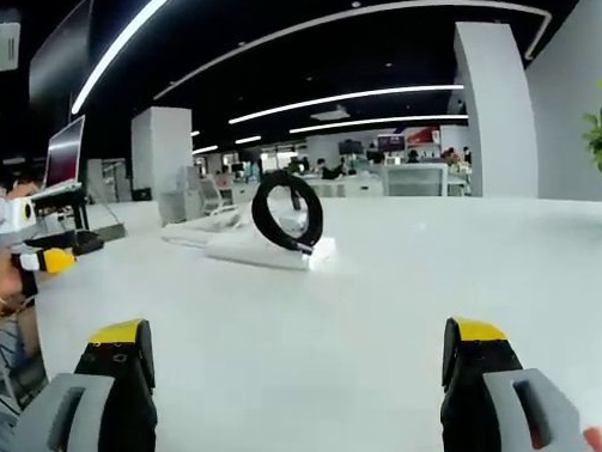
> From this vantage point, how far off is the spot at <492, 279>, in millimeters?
Roughly 248 mm
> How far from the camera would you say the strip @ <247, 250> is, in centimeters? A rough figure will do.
Roughly 40 cm
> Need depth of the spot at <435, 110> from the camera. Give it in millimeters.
Roughly 4230 mm
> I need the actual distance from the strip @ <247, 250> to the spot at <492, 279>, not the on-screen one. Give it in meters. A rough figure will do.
Roughly 0.36 m
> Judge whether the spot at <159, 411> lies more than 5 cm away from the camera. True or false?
True
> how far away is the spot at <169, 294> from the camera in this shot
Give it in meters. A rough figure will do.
Roughly 0.29 m
